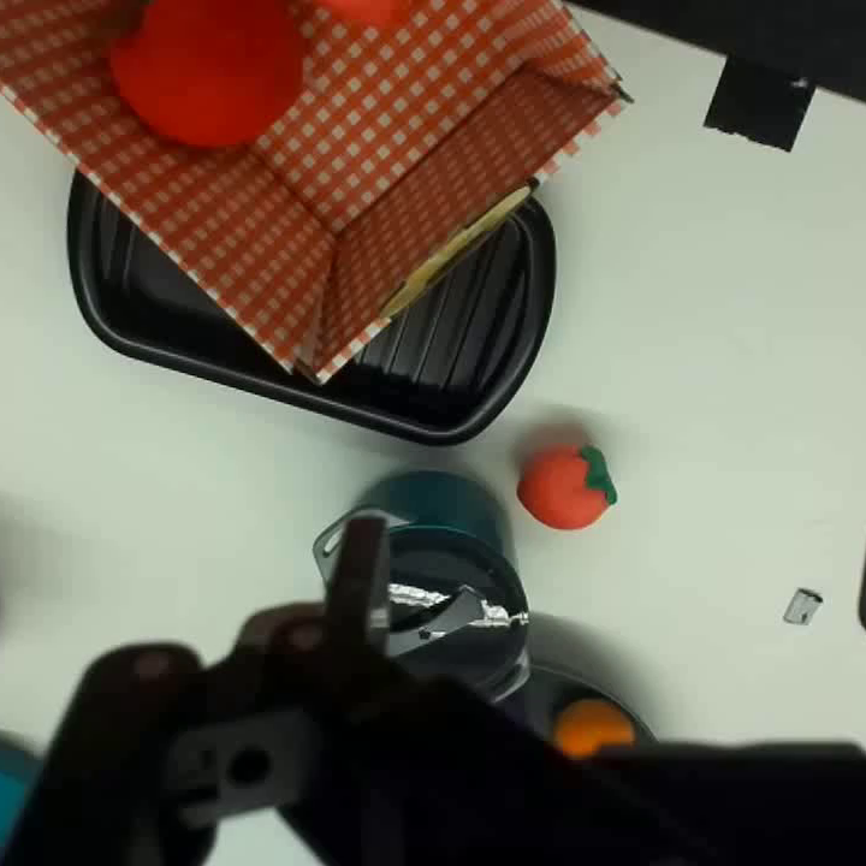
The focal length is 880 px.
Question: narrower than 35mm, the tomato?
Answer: No.

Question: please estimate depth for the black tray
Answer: 480mm.

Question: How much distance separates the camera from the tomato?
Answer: 506mm.

